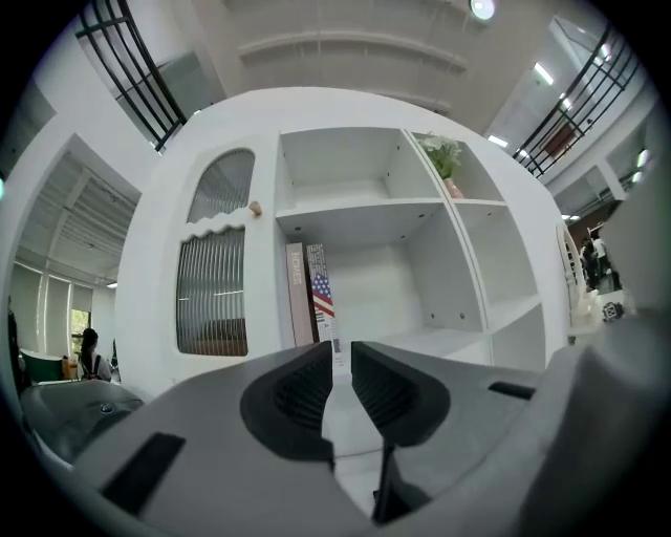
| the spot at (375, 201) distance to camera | 31.0 cm. |
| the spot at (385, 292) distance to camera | 49.5 cm. |
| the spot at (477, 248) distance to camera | 49.0 cm. |
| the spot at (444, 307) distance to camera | 37.2 cm. |
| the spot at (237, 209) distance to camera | 28.4 cm. |
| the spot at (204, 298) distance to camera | 24.7 cm. |
